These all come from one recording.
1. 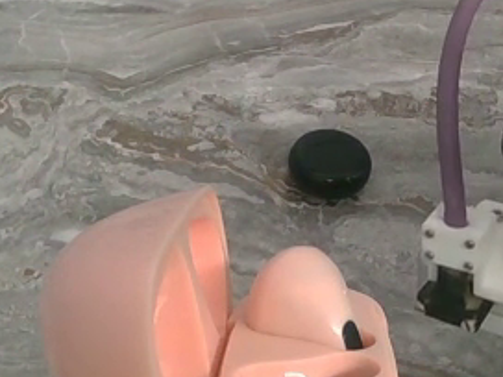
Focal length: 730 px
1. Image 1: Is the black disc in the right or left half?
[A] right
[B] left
A
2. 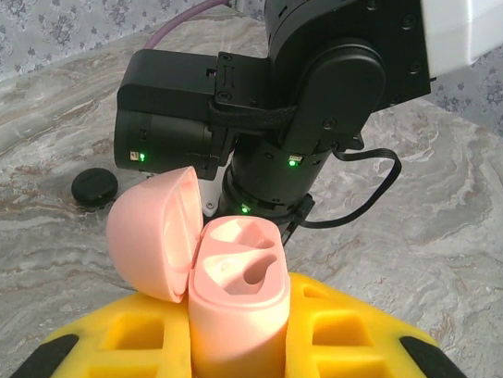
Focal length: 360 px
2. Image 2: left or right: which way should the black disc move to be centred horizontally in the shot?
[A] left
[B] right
B
